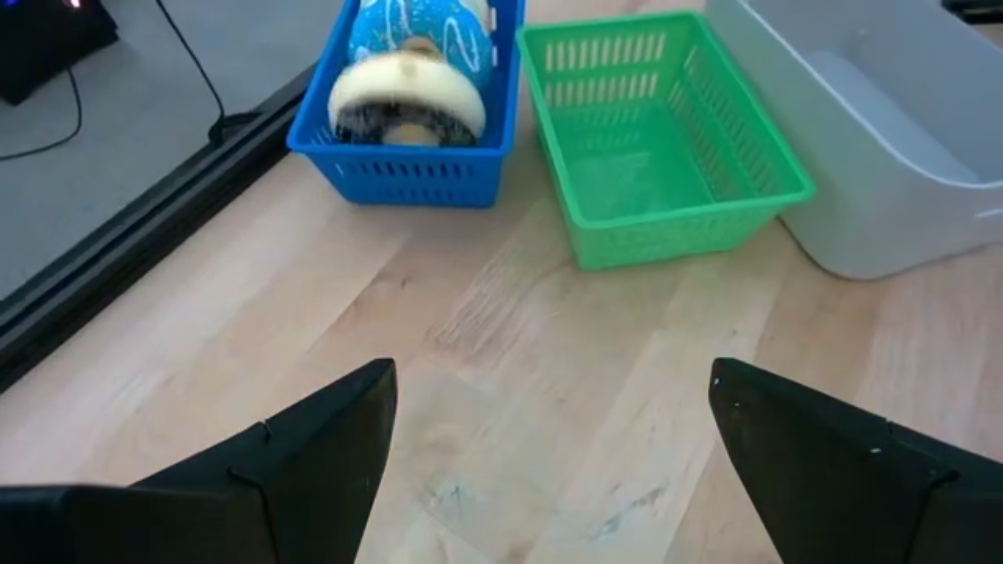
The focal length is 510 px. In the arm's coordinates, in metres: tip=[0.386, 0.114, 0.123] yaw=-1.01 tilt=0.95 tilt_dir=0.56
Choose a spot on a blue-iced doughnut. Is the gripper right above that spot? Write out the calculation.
Blue-iced doughnut: pixel (378, 28)
Spot straight below the gripper: (530, 502)
Offset right in the picture ~ -0.080 m
Offset up in the picture ~ 0.228 m
Picture right, in the arm's axes = (cos(yaw), sin(yaw)) = (cos(-1.01), sin(-1.01)) = (0.532, -0.847)
Picture up, in the arm's axes = (-sin(yaw), cos(yaw)) = (0.847, 0.532)
Move = offset right * picture right + offset up * picture up = -0.080 * (0.532, -0.847) + 0.228 * (0.847, 0.532) = (0.151, 0.189) m
New position = tip + move = (0.386, 0.114) + (0.151, 0.189) = (0.537, 0.303) m
Distance to move = sqrt(0.151**2 + 0.189**2) = 0.242 m
Lined up (within 0.02 m)? 0.242 >= 0.02, so no
